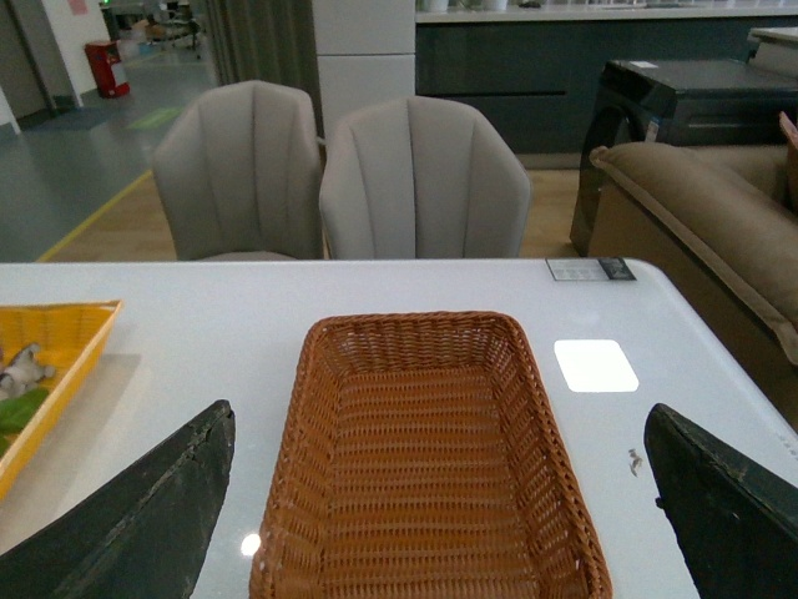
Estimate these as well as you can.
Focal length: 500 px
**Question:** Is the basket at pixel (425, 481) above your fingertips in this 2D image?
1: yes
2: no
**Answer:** 2

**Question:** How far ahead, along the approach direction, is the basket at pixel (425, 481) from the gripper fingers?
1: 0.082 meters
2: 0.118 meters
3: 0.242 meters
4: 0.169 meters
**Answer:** 3

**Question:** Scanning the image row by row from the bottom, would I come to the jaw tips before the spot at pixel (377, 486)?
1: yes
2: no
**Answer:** 2

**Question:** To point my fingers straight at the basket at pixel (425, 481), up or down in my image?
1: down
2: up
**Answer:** 1

